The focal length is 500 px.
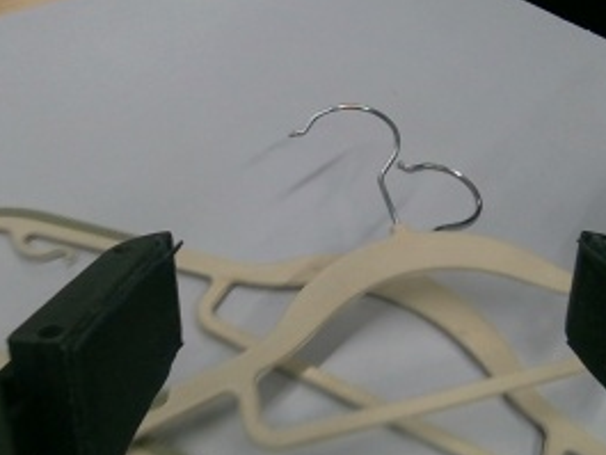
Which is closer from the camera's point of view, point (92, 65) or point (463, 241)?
point (463, 241)

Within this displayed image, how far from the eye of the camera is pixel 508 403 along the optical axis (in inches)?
7.75

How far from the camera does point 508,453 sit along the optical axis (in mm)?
184

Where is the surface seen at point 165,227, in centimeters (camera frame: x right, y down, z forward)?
(-6.5, 0.0, 23.7)

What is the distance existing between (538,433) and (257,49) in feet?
0.92

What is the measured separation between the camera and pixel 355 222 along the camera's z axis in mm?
250

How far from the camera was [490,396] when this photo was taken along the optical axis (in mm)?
197

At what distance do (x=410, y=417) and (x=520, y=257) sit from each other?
0.08 meters

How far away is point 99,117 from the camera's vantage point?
11.03 inches

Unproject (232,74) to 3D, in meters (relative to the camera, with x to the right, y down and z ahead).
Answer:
(-0.045, -0.098, 0.320)

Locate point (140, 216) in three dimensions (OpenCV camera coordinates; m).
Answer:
(-0.077, -0.005, 0.239)

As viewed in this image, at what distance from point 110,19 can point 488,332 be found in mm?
314

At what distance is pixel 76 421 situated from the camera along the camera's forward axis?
0.07 meters

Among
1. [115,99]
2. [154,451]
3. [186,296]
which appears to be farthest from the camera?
[115,99]

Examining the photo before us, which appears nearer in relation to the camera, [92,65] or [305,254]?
[305,254]

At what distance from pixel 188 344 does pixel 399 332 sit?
8.8cm

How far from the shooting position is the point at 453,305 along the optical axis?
0.722 ft

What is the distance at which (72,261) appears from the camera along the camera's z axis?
0.719 feet

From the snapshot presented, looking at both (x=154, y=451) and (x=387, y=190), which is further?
(x=387, y=190)

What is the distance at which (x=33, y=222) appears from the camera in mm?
227

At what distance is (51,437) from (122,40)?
0.32m

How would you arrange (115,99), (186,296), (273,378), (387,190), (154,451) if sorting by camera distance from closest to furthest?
1. (154,451)
2. (273,378)
3. (186,296)
4. (387,190)
5. (115,99)

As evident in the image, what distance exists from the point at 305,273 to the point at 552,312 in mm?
117
